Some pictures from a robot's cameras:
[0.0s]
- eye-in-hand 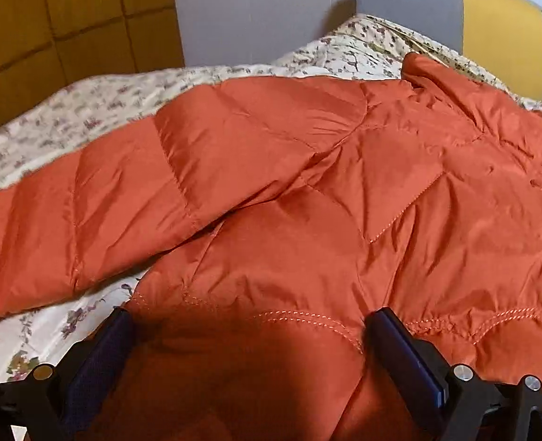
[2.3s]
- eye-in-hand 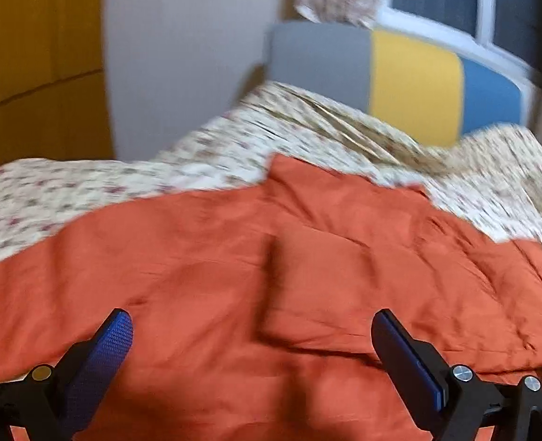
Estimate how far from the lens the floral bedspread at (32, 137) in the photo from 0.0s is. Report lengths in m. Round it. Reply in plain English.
The range from the camera to the floral bedspread at (32, 137) in the photo from 0.0s is 0.34 meters.
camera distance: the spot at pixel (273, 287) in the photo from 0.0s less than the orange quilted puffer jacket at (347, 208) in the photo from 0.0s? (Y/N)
Y
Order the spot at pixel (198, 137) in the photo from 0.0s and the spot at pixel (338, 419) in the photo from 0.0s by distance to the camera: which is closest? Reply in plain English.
Between the spot at pixel (198, 137) in the photo from 0.0s and the spot at pixel (338, 419) in the photo from 0.0s, the one closer to the camera is the spot at pixel (338, 419) in the photo from 0.0s.
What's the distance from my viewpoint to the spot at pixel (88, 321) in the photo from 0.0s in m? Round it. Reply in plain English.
From where the picture was taken, the spot at pixel (88, 321) in the photo from 0.0s is about 0.12 meters away.
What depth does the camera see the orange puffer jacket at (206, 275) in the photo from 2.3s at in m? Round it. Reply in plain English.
From the lens, the orange puffer jacket at (206, 275) in the photo from 2.3s is about 0.23 meters away.
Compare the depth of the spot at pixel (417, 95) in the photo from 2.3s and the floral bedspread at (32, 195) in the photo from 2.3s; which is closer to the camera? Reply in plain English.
Between the spot at pixel (417, 95) in the photo from 2.3s and the floral bedspread at (32, 195) in the photo from 2.3s, the one more in the foreground is the floral bedspread at (32, 195) in the photo from 2.3s.
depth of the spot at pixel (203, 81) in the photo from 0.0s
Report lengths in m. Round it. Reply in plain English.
The range from the camera to the spot at pixel (203, 81) in the photo from 0.0s is 0.38 meters.
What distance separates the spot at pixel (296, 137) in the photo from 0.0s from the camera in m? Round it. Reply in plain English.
The spot at pixel (296, 137) in the photo from 0.0s appears at a camera distance of 0.17 meters.
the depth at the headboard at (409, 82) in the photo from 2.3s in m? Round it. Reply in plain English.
By my estimate, the headboard at (409, 82) in the photo from 2.3s is 0.87 meters from the camera.
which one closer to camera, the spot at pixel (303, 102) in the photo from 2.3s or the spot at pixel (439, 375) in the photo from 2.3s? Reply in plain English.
In the comparison between the spot at pixel (303, 102) in the photo from 2.3s and the spot at pixel (439, 375) in the photo from 2.3s, the closer to the camera is the spot at pixel (439, 375) in the photo from 2.3s.
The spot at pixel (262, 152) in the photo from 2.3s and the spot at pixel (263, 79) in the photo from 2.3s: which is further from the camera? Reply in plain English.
Of the spot at pixel (262, 152) in the photo from 2.3s and the spot at pixel (263, 79) in the photo from 2.3s, the one sitting further away is the spot at pixel (263, 79) in the photo from 2.3s.
